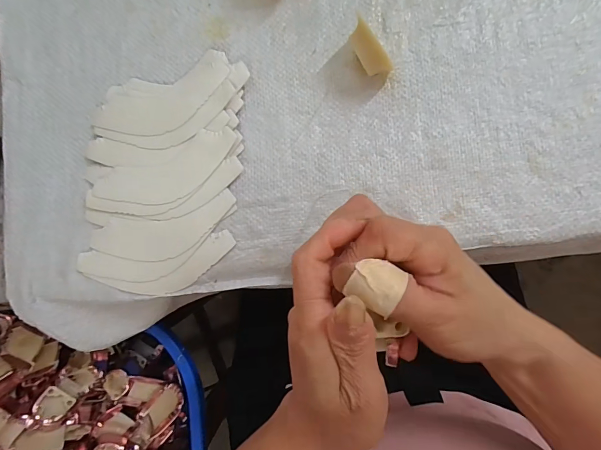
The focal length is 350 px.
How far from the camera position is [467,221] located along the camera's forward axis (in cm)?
26.4

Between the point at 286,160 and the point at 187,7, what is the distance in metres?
0.157

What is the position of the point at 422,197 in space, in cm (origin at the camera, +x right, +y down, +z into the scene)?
(9.2, -2.1, 26.7)

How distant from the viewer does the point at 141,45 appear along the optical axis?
29.8 centimetres

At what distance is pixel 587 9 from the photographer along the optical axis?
26.8 centimetres

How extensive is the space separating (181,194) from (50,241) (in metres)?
0.112

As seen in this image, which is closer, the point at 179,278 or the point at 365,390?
the point at 365,390

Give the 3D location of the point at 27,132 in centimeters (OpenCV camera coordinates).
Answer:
(-22.6, -7.6, 29.3)

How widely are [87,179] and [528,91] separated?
1.155ft

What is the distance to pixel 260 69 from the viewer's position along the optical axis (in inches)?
11.28

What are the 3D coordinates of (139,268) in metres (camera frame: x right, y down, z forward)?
(-0.124, 0.034, 0.273)

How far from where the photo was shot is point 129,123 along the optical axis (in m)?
0.285

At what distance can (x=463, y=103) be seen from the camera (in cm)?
27.3

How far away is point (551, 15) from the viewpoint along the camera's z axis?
0.888 ft

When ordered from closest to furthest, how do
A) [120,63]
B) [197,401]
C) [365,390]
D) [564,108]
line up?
[365,390]
[564,108]
[120,63]
[197,401]

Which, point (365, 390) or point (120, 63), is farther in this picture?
point (120, 63)

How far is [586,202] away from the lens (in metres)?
0.258

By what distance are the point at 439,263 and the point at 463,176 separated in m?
0.124

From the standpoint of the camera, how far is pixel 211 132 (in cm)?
27.7

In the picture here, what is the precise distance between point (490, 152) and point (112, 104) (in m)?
0.299

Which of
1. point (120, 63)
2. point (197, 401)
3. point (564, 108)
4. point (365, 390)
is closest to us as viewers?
point (365, 390)

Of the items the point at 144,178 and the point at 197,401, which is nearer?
the point at 144,178

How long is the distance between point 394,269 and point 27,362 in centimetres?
36.9
